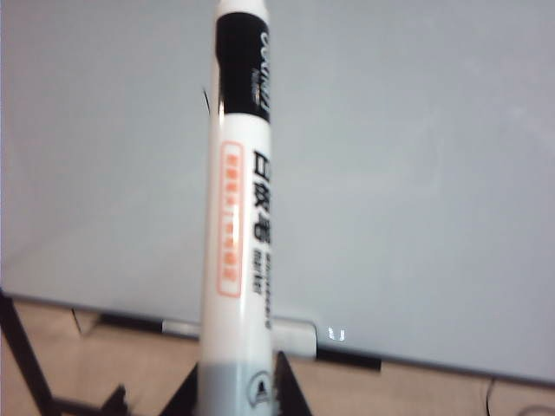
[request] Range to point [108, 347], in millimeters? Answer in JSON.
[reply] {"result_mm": 1785}
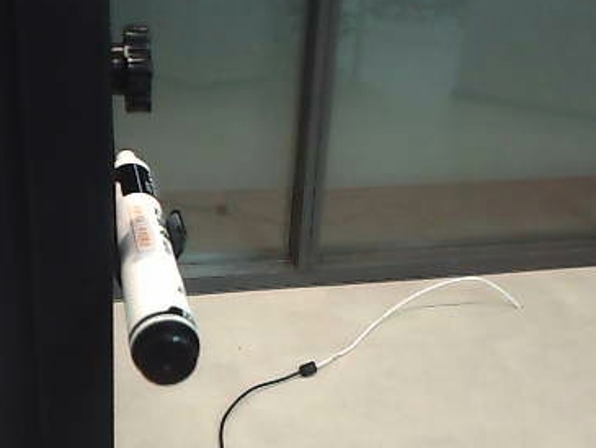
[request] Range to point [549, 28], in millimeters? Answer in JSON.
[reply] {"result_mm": 1915}
